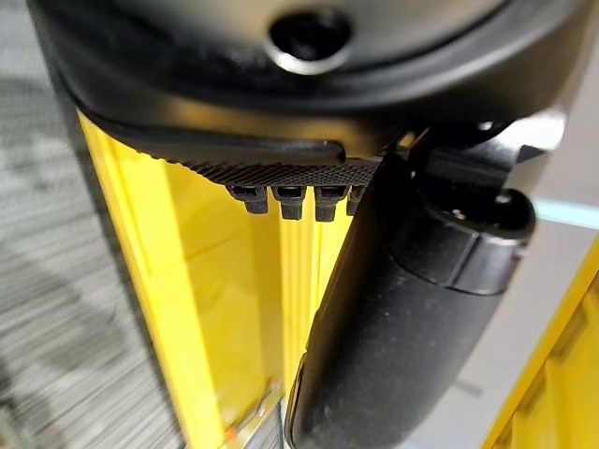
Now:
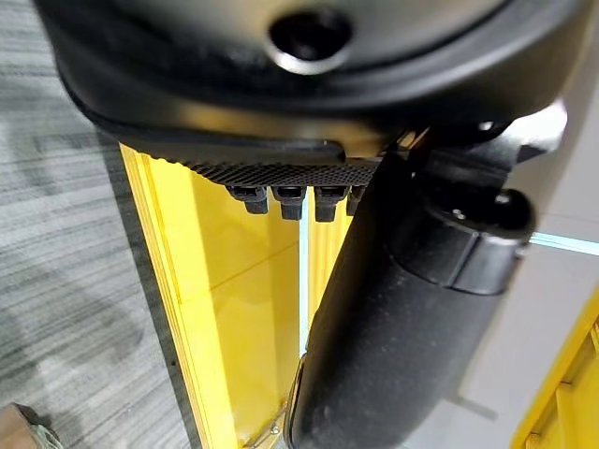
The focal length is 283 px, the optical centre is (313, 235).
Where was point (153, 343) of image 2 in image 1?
[126, 322]
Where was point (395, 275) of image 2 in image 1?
on the gripper
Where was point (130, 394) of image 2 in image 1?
[104, 375]
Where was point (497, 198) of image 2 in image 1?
on the gripper
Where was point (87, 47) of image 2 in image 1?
on the gripper
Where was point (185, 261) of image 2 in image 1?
[157, 231]
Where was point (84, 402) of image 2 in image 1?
[53, 383]
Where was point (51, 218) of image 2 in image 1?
[2, 181]
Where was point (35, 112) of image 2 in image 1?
out of view
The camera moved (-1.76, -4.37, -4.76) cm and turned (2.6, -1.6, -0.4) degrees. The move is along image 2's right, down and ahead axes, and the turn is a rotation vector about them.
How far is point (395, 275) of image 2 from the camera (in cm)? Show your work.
Same point in image 1: it moves with the camera, so can't triangulate
Depth ≈ 6.3 cm
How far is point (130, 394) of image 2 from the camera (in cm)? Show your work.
Same point in image 1: (104, 375)
Lens distortion: small
With the camera's turn undone = (104, 375) rotated by (-2.6, 1.6, 0.4) degrees = (110, 387)
Shift in x = 110 − 130 = -20 px
Pixels from centre = 110 − 313 = -203 px
Depth = (focal length × move right − pixels from centre × move ahead) ÷ shift = (283 × (-1.76) − (-203) × (-4.76)) ÷ (-20) = (-498.08 − 966.28) ÷ (-20) = -1464.36 ÷ (-20) = 73.2 cm
